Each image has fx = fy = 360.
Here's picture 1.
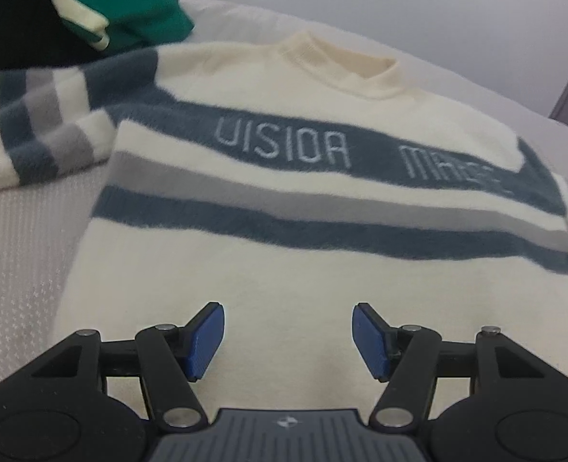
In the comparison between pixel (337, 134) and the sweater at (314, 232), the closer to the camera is the sweater at (314, 232).
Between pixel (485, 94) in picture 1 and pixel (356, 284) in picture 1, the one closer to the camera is pixel (356, 284) in picture 1.
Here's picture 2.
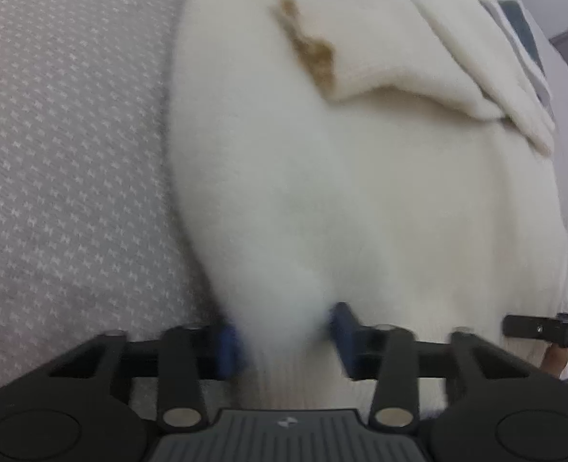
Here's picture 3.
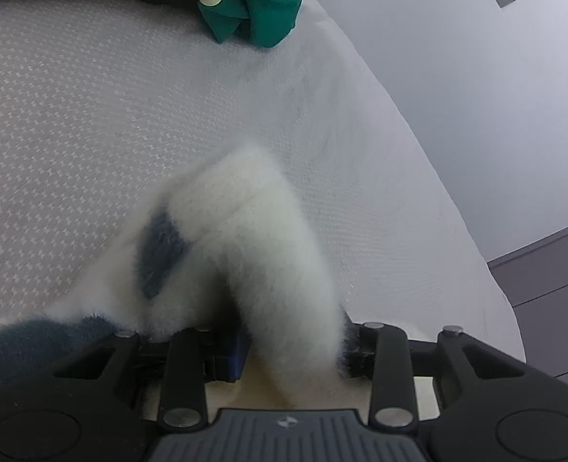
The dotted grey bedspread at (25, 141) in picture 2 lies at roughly 0.119 m from the camera.
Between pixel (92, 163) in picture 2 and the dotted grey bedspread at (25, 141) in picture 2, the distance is 0.033 m.
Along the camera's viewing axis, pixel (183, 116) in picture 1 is 0.313 m out.
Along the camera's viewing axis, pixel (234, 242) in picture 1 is 0.245 m out.
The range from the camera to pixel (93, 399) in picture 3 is 0.062 m.
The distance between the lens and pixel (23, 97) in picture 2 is 0.120 m.
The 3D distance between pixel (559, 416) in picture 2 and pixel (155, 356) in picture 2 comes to 0.092 m.
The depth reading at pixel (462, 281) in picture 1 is 0.258 m.
